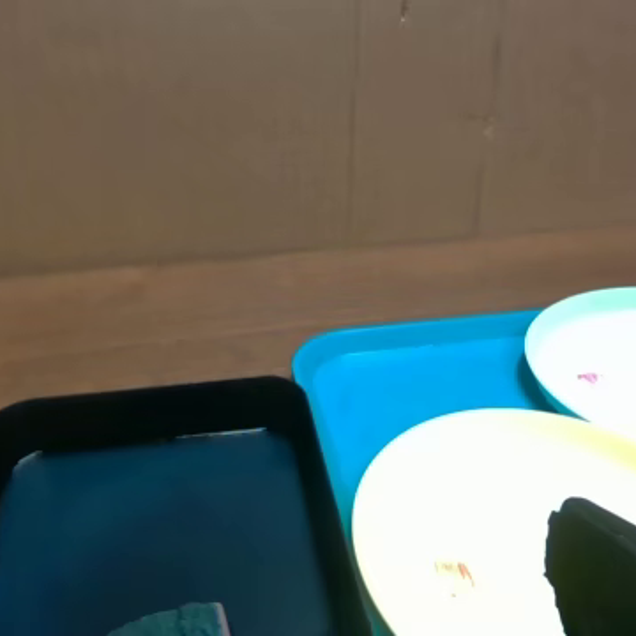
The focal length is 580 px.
**Question:** need to line the fingers up with the turquoise tray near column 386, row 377, which way, left or right?
**Answer:** right

**Question:** Looking at this photo, what's the depth of the turquoise tray (inches)? Just the number.
**Answer:** 16.3

